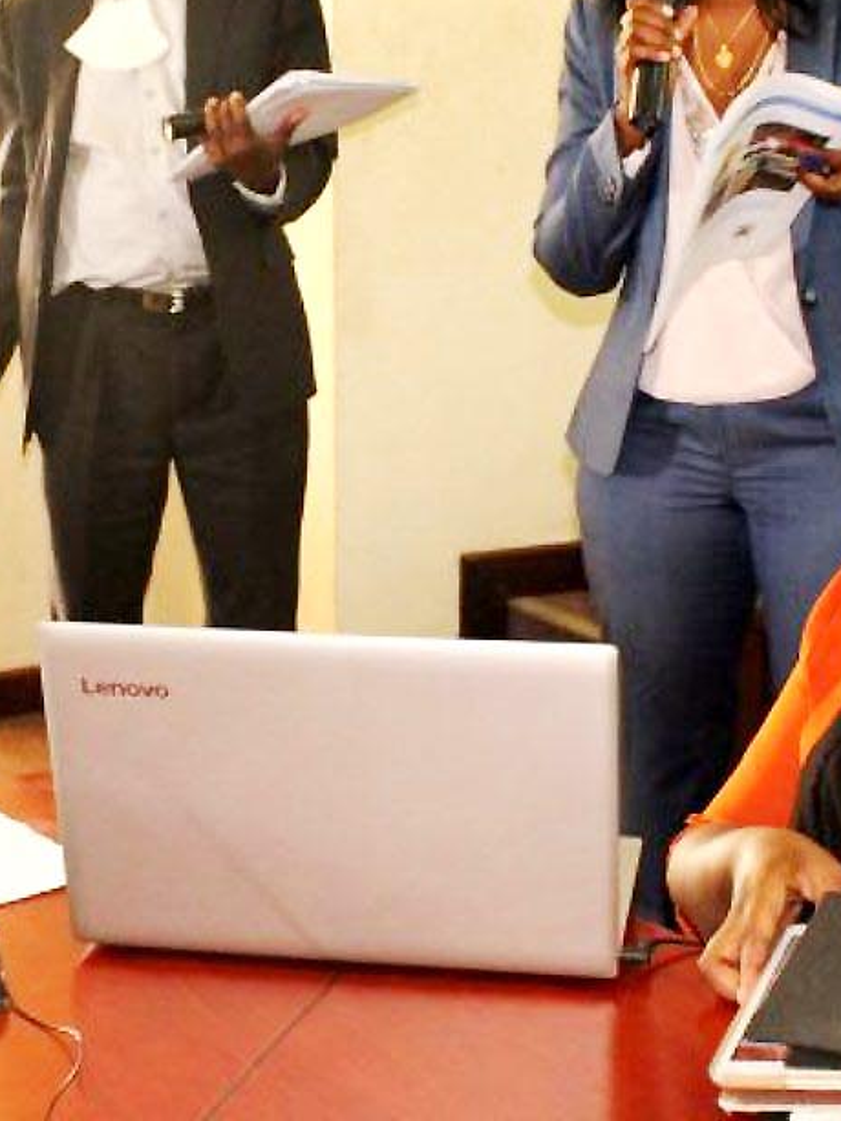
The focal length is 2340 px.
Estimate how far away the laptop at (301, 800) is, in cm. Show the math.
Endpoints: (52, 785), (618, 812)
Real size ≈ 36.6 cm
Apparent size = √((618 − 52)² + (812 − 785)²) = 567 px
Depth = focal length × real size / apparent size = 2340 × 36.6 / 567 = 151.0 cm
